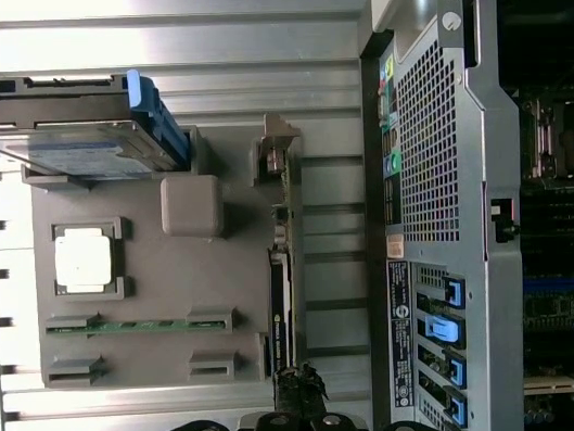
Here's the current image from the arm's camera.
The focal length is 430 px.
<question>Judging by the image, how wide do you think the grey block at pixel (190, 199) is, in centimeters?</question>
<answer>3.0 cm wide.</answer>
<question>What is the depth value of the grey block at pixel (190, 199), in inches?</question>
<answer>Depth: 8.2 in.</answer>
